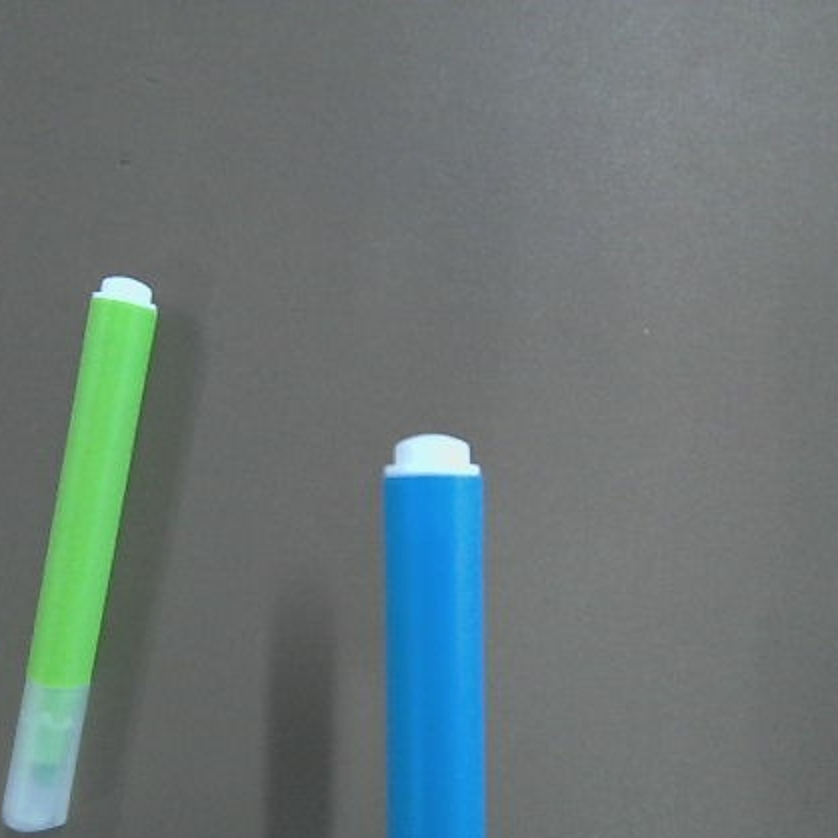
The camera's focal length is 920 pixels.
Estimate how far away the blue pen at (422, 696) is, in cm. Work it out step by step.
Physical size: about 1.4 cm
Endpoints: (389, 697), (481, 696)
Size in pixels = sqrt((481 - 389)^2 + (697 - 696)^2) = 92 px
Depth = focal length * physical size / size in pixels = 920 * 1.4 / 92 = 14.0 cm
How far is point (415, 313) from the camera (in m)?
0.22
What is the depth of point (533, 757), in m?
0.22
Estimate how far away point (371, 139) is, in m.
0.22
